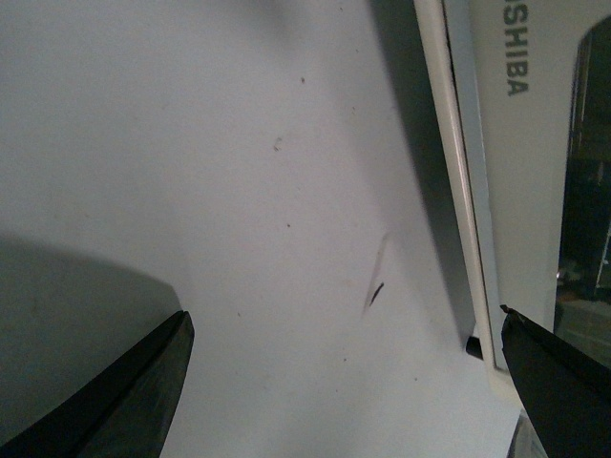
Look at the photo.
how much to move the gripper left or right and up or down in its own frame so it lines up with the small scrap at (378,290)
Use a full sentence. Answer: Move the gripper 28 mm to the right and 49 mm down.
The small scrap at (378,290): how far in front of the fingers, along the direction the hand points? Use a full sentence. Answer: In the gripper's forward direction, the gap from the tips to the small scrap at (378,290) measures 72 mm.
